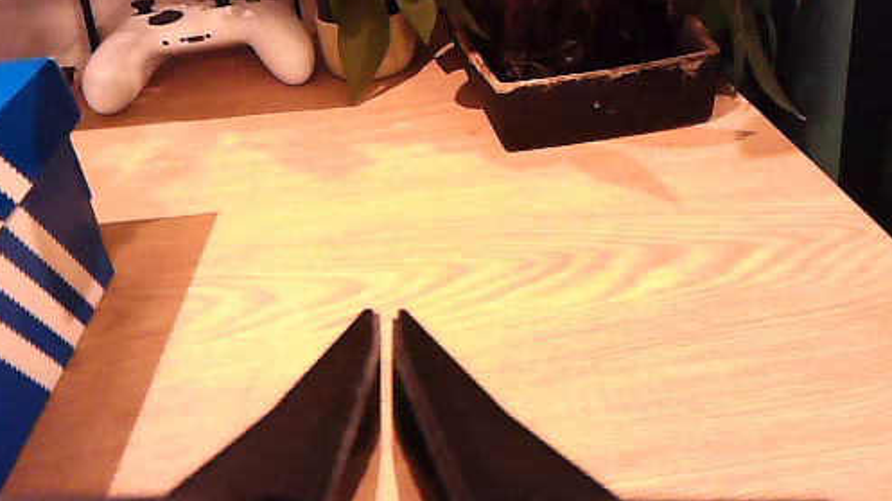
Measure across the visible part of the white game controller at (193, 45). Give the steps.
Actual span ≈ 14.9 cm
Edges: (87, 62), (303, 29)
Apparent span = sqrt((303 - 87)^2 + (62 - 29)^2) = 219 px
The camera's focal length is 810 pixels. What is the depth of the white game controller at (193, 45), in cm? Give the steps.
Depth = focal length * actual span / apparent span = 810 * 14.9 / 219 = 55.1 cm
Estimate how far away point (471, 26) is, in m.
0.458
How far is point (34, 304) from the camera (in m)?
0.326
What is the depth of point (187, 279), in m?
0.389
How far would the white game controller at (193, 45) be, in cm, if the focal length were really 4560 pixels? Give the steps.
Depth = focal length * actual span / apparent span = 4560 * 14.9 / 219 = 310.2 cm
